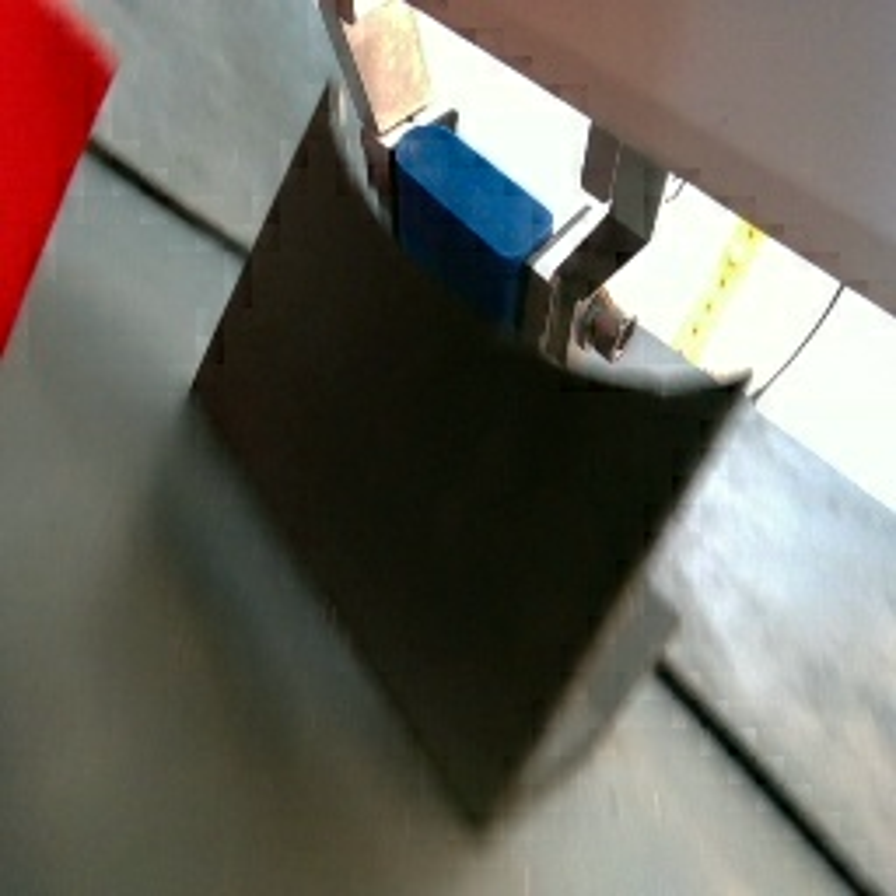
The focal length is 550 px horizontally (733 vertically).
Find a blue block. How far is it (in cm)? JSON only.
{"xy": [463, 218], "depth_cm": 11.3}
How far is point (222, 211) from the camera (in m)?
0.36
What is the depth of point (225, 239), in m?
0.36
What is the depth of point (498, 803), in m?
0.10
